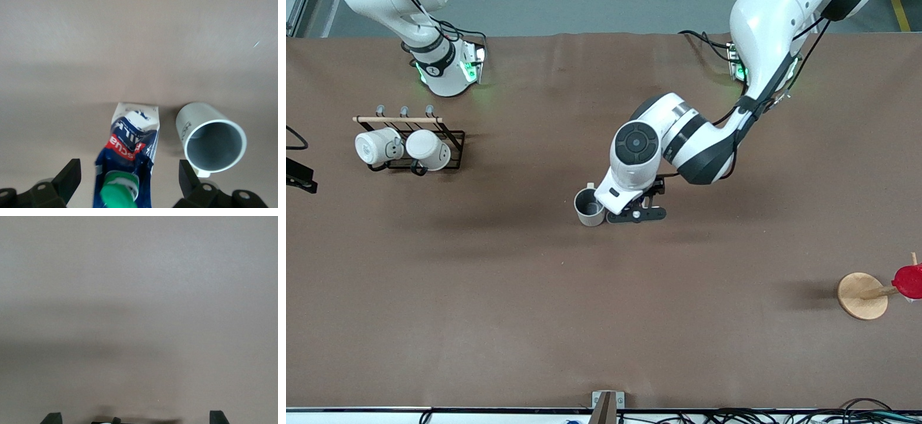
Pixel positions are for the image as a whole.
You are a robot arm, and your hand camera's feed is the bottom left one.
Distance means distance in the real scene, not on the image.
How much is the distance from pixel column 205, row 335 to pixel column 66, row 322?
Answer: 12.3 inches
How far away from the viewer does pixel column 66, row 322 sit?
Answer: 22.2 inches
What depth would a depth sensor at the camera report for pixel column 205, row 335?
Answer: 22.0 inches
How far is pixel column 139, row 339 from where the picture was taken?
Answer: 22.3 inches
